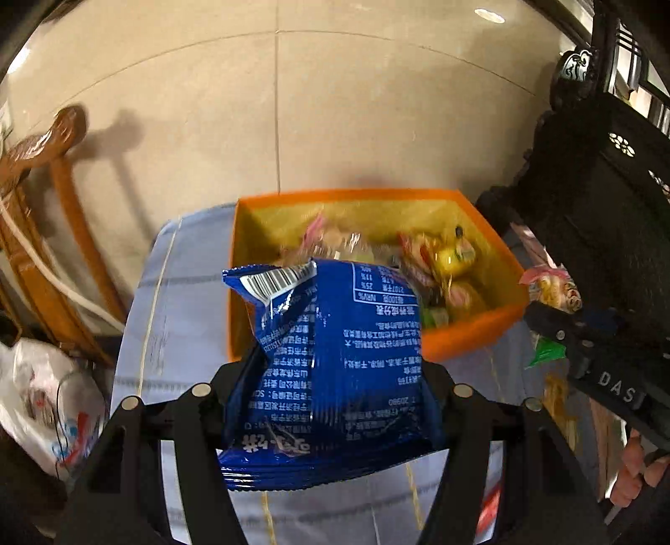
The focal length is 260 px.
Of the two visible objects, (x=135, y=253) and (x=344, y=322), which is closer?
(x=344, y=322)

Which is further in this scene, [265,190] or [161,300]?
[265,190]

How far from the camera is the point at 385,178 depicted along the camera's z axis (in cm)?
44.5

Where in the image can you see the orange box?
(465, 340)

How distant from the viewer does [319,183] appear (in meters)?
0.439

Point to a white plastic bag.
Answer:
(46, 398)

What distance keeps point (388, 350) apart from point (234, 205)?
43.7 cm

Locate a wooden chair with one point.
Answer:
(75, 216)

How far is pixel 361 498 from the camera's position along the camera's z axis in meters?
0.199

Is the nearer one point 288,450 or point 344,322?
point 288,450

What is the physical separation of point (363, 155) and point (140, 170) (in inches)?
16.01

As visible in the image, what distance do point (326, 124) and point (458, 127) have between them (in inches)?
9.42

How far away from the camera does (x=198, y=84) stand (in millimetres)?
262

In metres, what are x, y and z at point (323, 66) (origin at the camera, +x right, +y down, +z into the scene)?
(-0.010, -0.302, 0.276)

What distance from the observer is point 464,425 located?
6.0 centimetres

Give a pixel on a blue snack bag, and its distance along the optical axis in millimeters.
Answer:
(331, 361), 90 millimeters

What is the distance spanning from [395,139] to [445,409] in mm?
425

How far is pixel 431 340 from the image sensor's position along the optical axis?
0.230 metres

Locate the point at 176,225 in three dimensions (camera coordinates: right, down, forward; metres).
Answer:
(-0.301, -0.104, 0.436)

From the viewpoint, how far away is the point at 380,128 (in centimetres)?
36.4

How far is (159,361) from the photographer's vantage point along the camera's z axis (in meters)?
0.279
